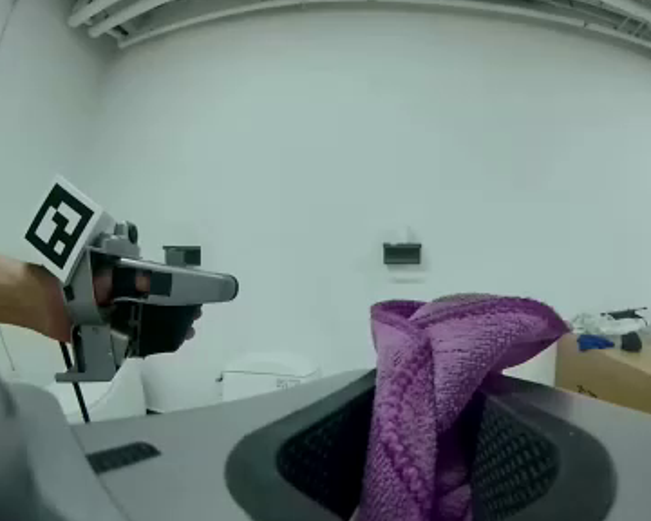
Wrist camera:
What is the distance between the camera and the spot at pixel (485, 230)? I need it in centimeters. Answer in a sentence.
Along the camera's viewing axis, the spot at pixel (485, 230) is 103.9 centimeters out.

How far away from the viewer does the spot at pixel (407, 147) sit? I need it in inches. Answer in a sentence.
Measured from the camera, the spot at pixel (407, 147) is 44.0 inches away.

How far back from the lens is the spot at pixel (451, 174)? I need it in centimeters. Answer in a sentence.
The depth of the spot at pixel (451, 174) is 107.2 centimeters.

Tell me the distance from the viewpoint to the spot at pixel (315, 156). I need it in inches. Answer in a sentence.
In this image, the depth of the spot at pixel (315, 156) is roughly 48.3 inches.

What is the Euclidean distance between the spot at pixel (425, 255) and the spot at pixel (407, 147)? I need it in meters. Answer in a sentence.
The straight-line distance between the spot at pixel (425, 255) and the spot at pixel (407, 147) is 0.495 meters.

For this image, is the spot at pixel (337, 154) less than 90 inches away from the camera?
Yes.

